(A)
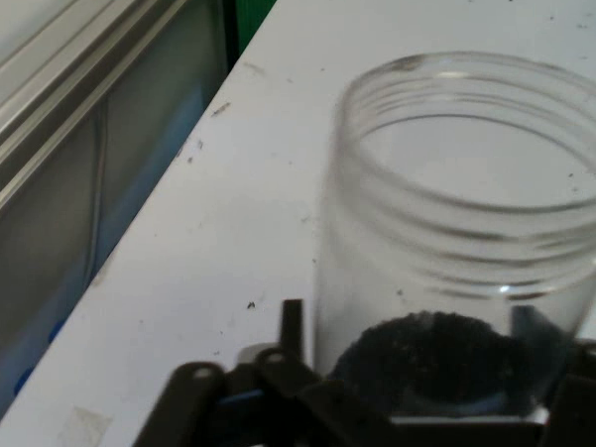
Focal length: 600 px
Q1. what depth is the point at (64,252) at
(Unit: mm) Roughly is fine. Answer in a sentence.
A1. Its depth is about 679 mm.

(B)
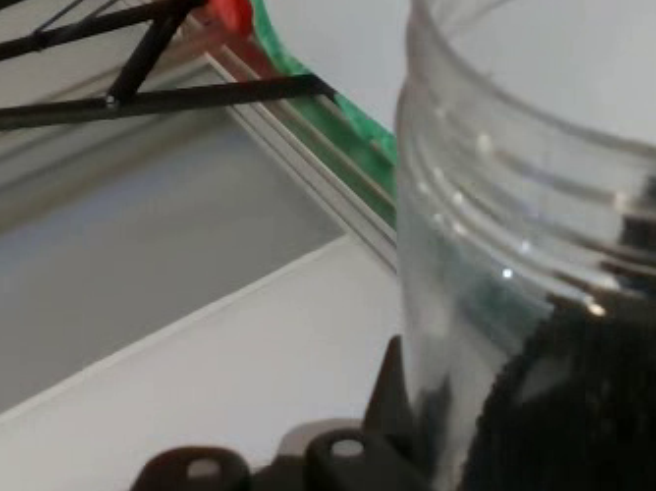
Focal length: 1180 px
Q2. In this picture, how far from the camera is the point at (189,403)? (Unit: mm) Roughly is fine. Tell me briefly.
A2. Depth: 861 mm.

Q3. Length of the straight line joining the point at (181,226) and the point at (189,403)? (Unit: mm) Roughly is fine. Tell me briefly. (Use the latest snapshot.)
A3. Around 210 mm, point to point.

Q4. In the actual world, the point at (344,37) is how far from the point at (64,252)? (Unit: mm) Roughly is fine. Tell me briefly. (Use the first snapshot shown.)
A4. Around 402 mm.

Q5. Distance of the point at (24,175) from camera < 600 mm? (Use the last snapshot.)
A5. no

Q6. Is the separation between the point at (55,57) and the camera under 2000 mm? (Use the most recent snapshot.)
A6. yes

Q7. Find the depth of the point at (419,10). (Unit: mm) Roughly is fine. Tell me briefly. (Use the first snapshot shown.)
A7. Estimated at 512 mm.

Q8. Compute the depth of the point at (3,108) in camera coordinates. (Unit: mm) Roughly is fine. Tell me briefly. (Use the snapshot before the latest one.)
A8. Somewhere near 430 mm.

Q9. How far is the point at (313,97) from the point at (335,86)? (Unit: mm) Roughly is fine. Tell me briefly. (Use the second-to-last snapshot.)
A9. About 21 mm.

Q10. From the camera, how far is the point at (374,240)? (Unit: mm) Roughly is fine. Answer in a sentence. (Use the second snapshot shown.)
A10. The camera is 895 mm from the point at (374,240).

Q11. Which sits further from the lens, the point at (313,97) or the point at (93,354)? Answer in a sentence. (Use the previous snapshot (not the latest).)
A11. I think the point at (313,97).

